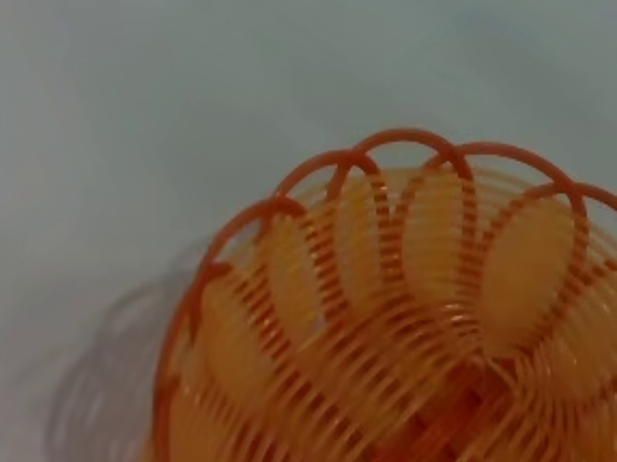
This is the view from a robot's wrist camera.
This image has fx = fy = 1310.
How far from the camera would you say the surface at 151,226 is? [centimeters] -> 36.1cm
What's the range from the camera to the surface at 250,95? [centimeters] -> 40.9cm
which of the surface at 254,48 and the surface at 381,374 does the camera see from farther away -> the surface at 254,48
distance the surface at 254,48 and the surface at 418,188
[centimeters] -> 10.0cm
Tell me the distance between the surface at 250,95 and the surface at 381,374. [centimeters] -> 11.4cm
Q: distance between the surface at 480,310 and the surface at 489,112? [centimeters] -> 11.1cm
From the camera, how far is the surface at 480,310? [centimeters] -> 36.0cm
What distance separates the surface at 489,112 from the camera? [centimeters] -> 45.0cm
